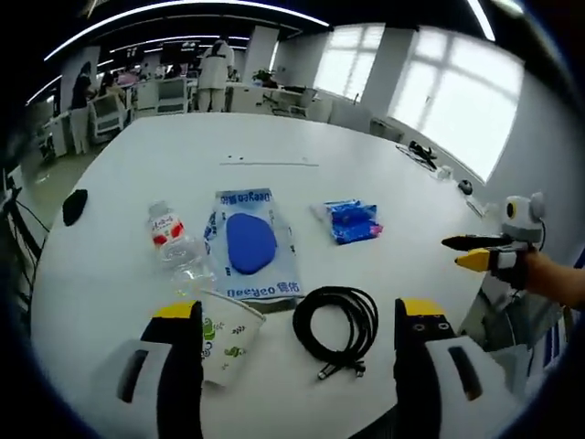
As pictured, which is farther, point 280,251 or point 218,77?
point 218,77

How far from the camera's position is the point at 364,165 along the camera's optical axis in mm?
698

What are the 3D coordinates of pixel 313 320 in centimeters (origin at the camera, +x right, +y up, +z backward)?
(1.9, -13.0, -21.8)

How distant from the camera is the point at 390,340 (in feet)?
0.686

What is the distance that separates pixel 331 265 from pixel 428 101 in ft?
9.252

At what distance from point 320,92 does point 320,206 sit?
14.703 feet

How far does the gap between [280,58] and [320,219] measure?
6.936m

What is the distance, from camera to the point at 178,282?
0.203m

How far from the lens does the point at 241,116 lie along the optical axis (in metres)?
0.850

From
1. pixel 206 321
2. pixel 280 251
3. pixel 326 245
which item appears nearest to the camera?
pixel 206 321

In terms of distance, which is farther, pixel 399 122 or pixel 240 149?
pixel 399 122

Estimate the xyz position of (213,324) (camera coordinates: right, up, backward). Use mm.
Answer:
(-72, -90, -133)

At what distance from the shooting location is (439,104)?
5.511ft

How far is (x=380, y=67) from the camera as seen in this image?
90.95 inches

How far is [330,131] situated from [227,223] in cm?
92.3

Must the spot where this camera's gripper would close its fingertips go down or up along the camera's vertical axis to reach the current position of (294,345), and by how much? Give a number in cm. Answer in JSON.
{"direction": "down", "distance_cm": 9.7}

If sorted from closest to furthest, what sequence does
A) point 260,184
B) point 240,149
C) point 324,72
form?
1. point 260,184
2. point 240,149
3. point 324,72

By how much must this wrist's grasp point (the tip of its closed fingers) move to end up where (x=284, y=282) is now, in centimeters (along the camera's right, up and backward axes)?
(-1.5, -3.1, -10.9)

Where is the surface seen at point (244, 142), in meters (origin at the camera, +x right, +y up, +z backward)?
(-0.178, 0.249, -0.584)

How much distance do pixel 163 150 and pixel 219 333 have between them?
53.9cm

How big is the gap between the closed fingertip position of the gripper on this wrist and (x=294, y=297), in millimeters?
125

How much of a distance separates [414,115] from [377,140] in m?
1.605

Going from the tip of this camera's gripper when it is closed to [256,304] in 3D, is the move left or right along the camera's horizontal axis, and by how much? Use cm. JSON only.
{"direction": "left", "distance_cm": 4.9}

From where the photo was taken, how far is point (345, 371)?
170mm

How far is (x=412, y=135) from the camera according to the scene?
7.098 ft

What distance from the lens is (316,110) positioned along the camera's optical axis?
3.139 meters

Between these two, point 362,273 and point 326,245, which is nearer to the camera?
point 362,273
